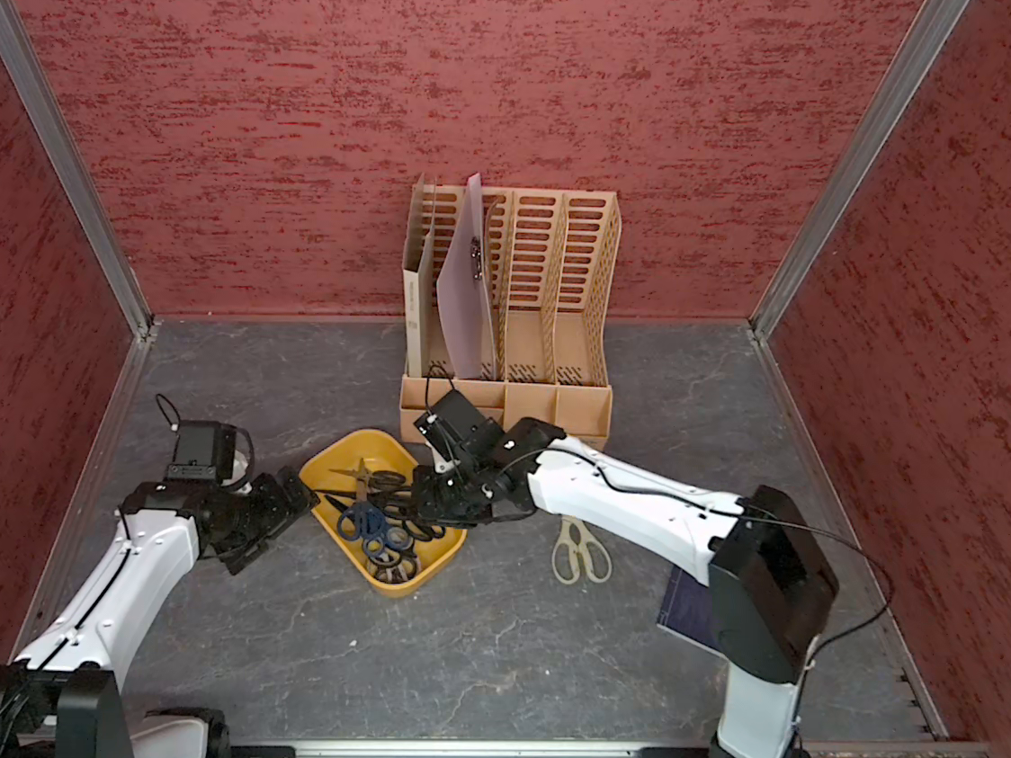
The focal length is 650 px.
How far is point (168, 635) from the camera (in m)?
0.867
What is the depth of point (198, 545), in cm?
60.9
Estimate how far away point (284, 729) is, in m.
0.794
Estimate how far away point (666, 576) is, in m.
0.924
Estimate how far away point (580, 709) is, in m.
0.812
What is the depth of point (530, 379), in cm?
114.6
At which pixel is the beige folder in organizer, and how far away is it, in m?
(416, 343), 0.963 m
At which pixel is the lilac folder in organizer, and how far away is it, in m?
(470, 343), 1.099 m
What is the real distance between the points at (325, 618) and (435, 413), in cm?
37.5
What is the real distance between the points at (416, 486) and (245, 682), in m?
0.345
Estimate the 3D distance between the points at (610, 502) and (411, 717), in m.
0.437
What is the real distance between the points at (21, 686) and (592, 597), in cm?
69.3
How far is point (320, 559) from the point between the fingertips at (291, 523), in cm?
9.6
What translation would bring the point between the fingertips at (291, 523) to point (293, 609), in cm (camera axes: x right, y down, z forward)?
-0.2, 12.1, 2.1
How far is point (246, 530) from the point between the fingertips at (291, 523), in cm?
13.1
